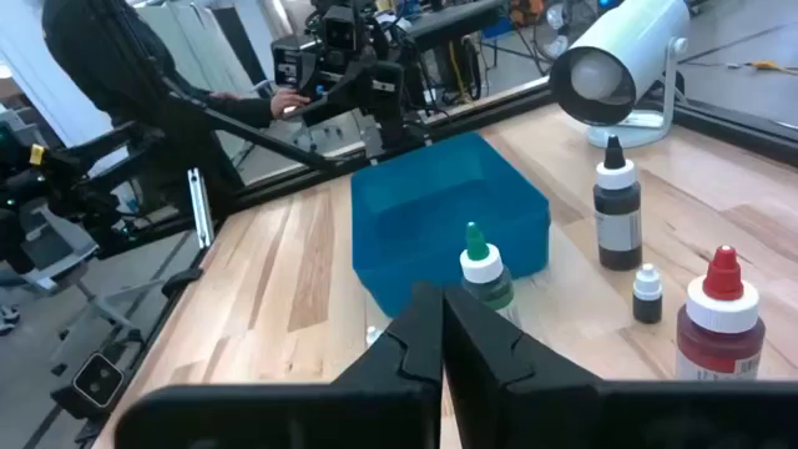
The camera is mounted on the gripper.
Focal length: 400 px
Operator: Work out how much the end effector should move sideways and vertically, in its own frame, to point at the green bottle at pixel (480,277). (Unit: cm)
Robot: right: 4 cm and down: 7 cm
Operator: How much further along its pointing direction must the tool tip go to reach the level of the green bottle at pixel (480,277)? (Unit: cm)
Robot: 14 cm
